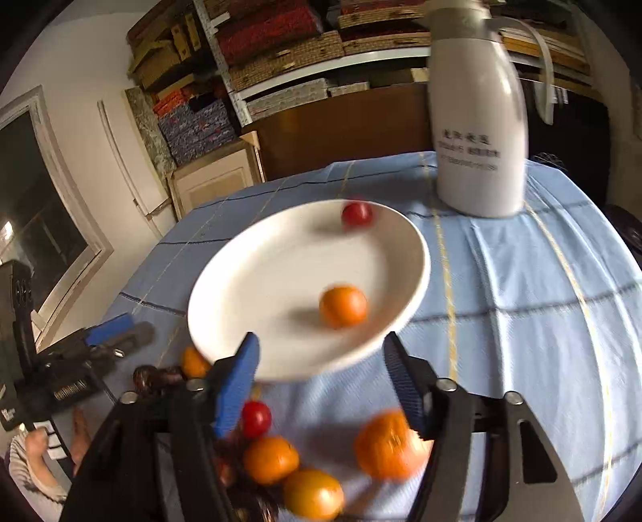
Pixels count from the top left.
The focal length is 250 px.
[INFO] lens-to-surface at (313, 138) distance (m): 0.992
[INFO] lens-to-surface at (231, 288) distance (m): 0.290
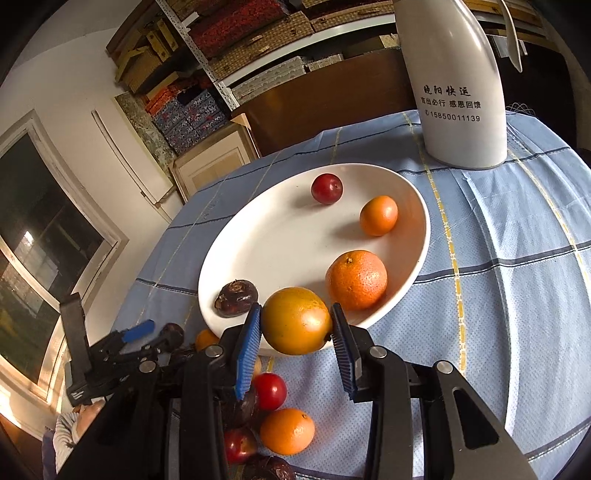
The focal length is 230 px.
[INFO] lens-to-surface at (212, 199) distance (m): 0.527
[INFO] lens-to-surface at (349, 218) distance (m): 0.254
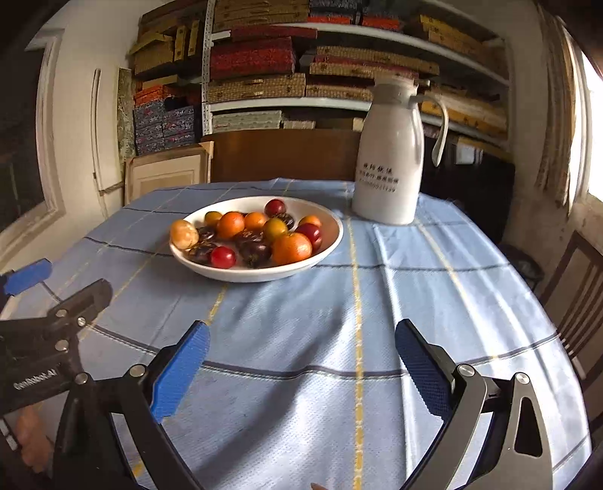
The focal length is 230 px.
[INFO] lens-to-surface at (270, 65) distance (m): 0.838
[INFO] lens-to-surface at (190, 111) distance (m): 1.087
